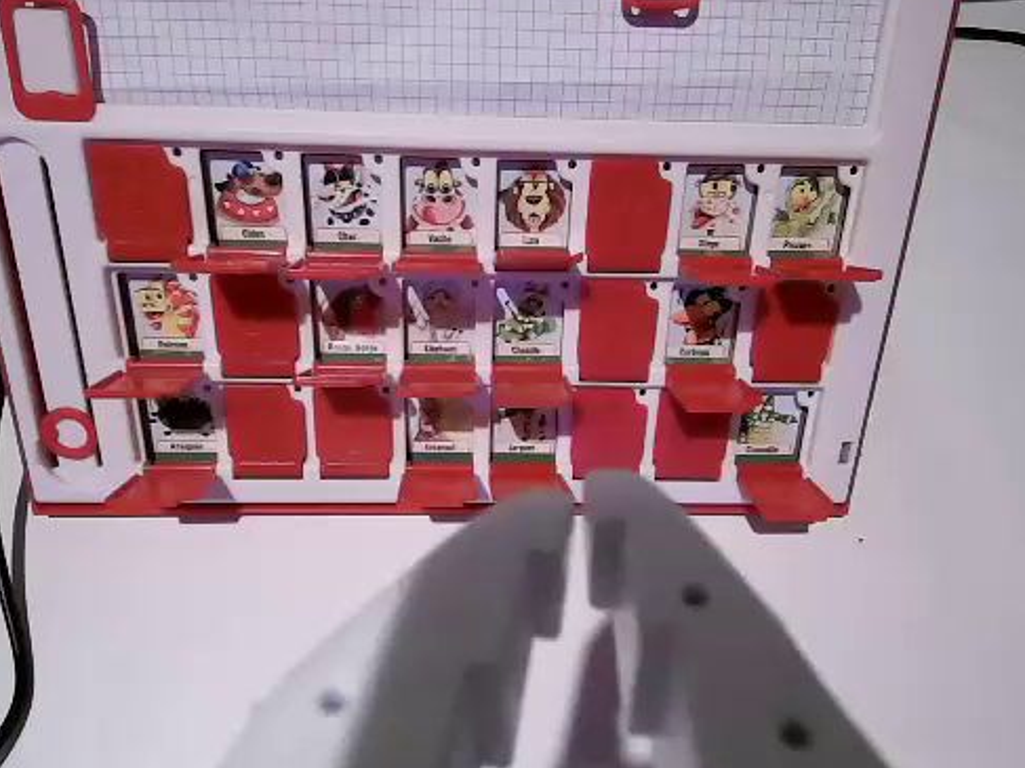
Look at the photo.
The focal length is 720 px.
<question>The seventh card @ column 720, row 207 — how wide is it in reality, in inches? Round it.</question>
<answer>1 in.</answer>
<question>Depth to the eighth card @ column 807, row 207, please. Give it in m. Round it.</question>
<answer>0.25 m.</answer>
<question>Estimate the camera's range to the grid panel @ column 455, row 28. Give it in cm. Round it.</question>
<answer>22 cm.</answer>
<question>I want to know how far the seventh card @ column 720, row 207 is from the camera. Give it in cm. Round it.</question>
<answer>25 cm.</answer>
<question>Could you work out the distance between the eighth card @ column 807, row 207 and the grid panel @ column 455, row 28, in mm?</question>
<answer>130 mm.</answer>
